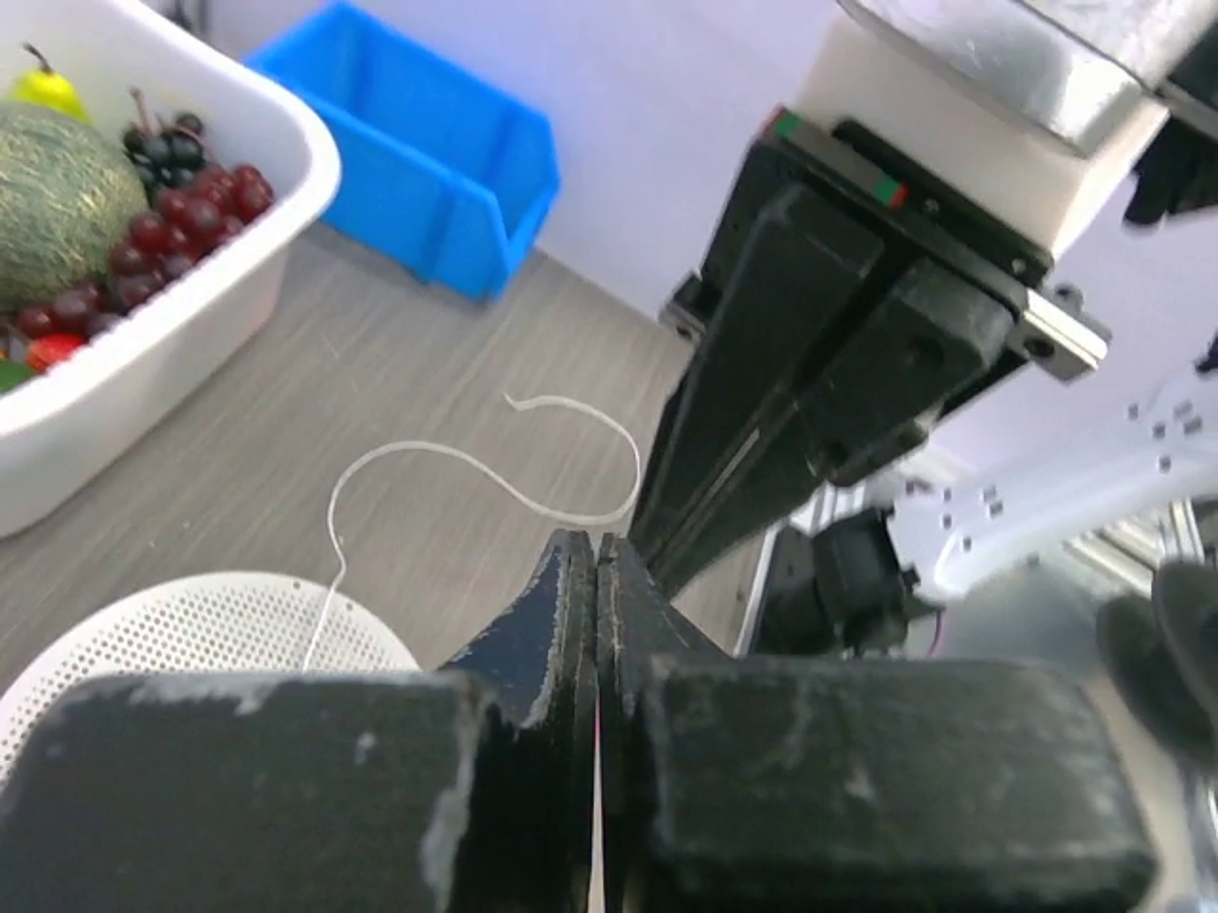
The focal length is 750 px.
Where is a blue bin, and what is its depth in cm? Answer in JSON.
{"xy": [459, 194], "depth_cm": 57.1}
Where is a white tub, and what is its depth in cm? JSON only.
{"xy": [69, 400], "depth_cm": 32.1}
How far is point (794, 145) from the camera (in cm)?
14.0
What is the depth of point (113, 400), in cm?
38.7
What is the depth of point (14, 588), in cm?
40.1
